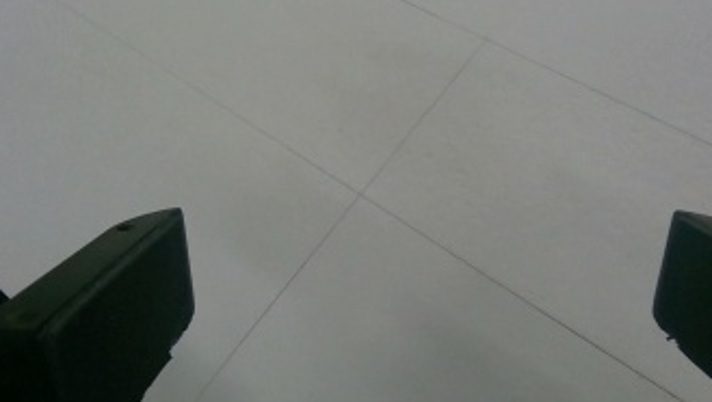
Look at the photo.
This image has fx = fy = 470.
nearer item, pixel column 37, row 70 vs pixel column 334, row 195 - Pixel column 334, row 195.
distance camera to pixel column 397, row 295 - 0.17 m.
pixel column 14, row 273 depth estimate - 0.19 m.
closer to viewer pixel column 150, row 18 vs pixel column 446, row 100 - Pixel column 446, row 100.
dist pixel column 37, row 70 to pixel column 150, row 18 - 0.06 m.
